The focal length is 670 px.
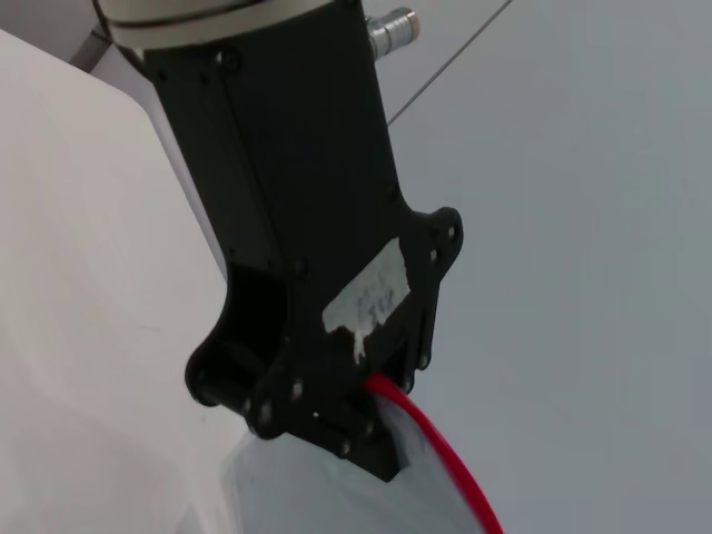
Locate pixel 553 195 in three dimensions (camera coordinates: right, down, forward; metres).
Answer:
(0.119, -0.046, 0.424)

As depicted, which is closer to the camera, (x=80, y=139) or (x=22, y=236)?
(x=22, y=236)

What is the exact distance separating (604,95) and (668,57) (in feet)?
0.131

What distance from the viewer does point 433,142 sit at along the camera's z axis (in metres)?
0.488

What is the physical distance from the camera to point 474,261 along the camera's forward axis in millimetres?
447

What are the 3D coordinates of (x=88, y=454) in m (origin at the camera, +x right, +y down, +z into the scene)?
(-0.161, 0.109, 0.398)

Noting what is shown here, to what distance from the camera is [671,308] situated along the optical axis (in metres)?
0.366

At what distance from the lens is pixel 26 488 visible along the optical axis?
359mm

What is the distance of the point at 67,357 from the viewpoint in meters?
0.428

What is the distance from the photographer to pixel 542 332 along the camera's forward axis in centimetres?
40.6

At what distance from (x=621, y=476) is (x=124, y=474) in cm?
28.5

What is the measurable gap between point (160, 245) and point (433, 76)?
0.258 meters

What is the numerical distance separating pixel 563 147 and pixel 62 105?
16.64 inches

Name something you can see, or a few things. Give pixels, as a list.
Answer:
- zipper [445, 460]
- bag [323, 492]

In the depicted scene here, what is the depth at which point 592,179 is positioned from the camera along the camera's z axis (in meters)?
0.411

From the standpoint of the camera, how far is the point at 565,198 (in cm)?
41.8
